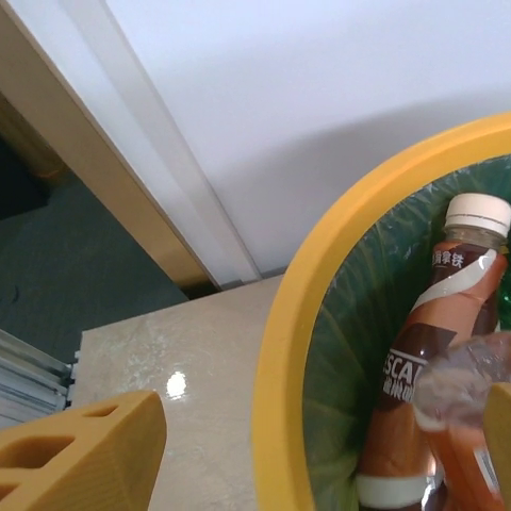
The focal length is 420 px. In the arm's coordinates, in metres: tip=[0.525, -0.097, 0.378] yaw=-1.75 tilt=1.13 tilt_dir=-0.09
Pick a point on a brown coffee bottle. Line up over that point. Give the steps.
Brown coffee bottle: at (449, 310)
Where the gripper would land: (369, 489)
Offset right in the image ≈ 0.046 m
Offset up in the image ≈ 0.070 m
Image right, in the arm's axes = (cos(yaw), sin(yaw)) = (cos(-1.75), sin(-1.75)) = (-0.178, -0.984)
Image up, in the arm's axes = (-sin(yaw), cos(yaw)) = (0.984, -0.178)
Move = offset right · image right + offset up · image up = 0.046 · (-0.178, -0.984) + 0.070 · (0.984, -0.178) = (0.061, -0.058) m
Target = tip + move = (0.525, -0.097) + (0.061, -0.058) = (0.586, -0.155) m
Length of the move = √(0.061² + (-0.058)²) = 0.084 m
Lined up to begin with (within 0.02 m)? 0.084 ≥ 0.02, so no
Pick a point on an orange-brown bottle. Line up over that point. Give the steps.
Orange-brown bottle: at (497, 374)
Where the gripper would land: (369, 489)
Offset right in the image ≈ 0.055 m
Offset up in the image ≈ 0.029 m
Image right, in the arm's axes = (cos(yaw), sin(yaw)) = (cos(-1.75), sin(-1.75)) = (-0.178, -0.984)
Image up, in the arm's axes = (-sin(yaw), cos(yaw)) = (0.984, -0.178)
Move = offset right · image right + offset up · image up = 0.055 · (-0.178, -0.984) + 0.029 · (0.984, -0.178) = (0.019, -0.059) m
Target = tip + move = (0.525, -0.097) + (0.019, -0.059) = (0.544, -0.156) m
Length of the move = √(0.019² + (-0.059)²) = 0.062 m
Lined up to begin with (within 0.02 m)? 0.062 ≥ 0.02, so no
